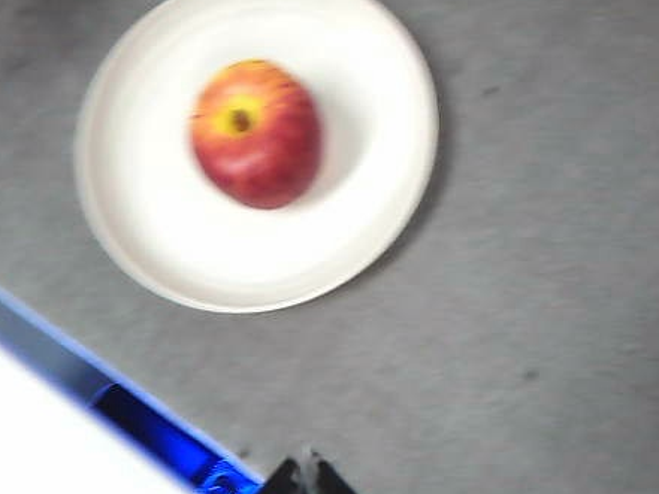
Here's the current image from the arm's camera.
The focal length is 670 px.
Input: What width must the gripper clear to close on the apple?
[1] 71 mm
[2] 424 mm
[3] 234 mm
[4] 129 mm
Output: 1
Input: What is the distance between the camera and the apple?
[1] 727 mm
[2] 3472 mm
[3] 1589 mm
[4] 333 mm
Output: 4
